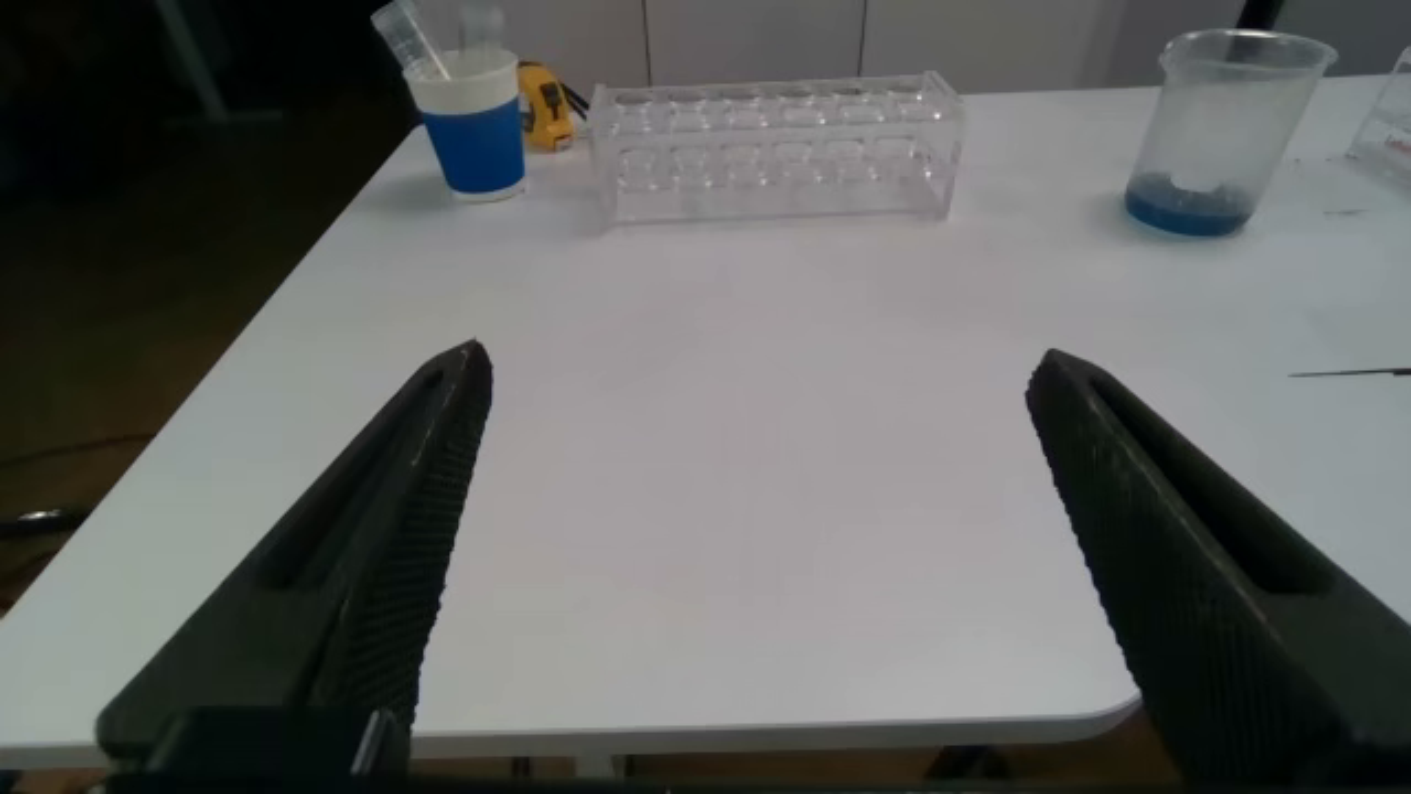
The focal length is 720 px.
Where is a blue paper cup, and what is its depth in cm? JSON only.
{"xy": [468, 106], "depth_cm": 48.0}
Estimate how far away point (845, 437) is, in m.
0.323
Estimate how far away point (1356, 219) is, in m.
0.456
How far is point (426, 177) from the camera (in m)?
0.571
